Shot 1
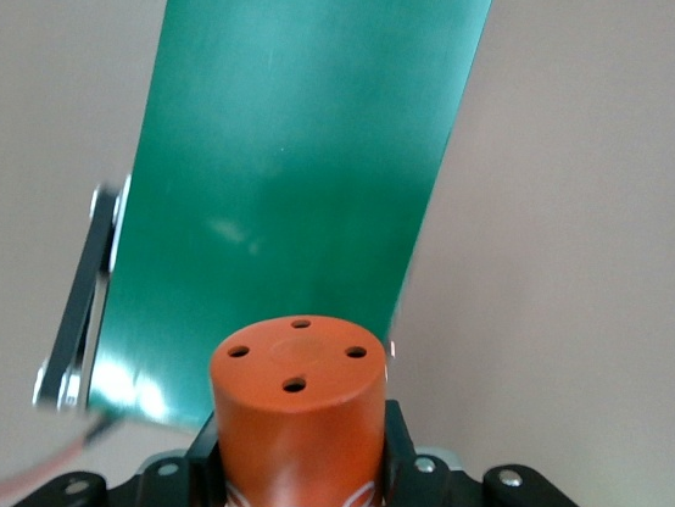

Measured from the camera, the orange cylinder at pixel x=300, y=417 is 3.9 in away.
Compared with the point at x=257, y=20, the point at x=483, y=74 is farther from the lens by 3.2 in.
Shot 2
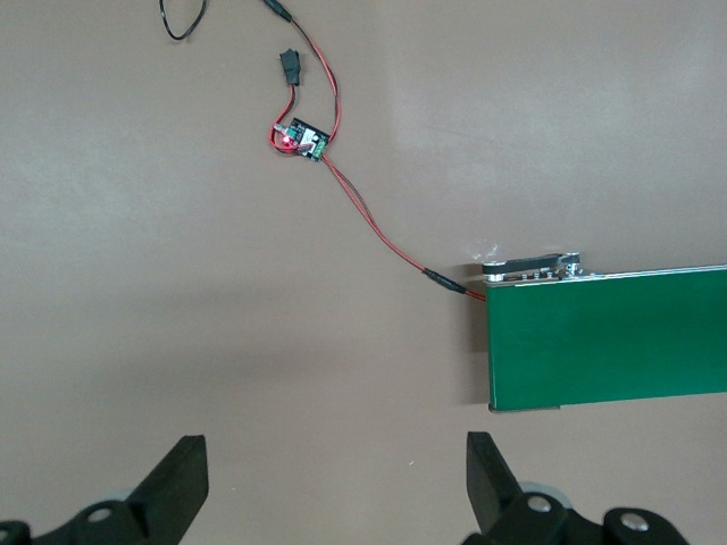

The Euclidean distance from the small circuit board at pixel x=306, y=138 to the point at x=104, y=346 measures 14.9 in.
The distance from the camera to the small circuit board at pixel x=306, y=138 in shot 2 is 20.7 in.
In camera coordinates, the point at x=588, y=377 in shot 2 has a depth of 20.0 in.
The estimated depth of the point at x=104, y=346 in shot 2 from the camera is 22.7 in.
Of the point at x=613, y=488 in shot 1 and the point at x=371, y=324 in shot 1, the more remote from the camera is the point at x=613, y=488 in shot 1.
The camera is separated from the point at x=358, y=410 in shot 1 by 4.2 in.
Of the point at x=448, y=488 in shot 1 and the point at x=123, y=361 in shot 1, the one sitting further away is the point at x=123, y=361 in shot 1.
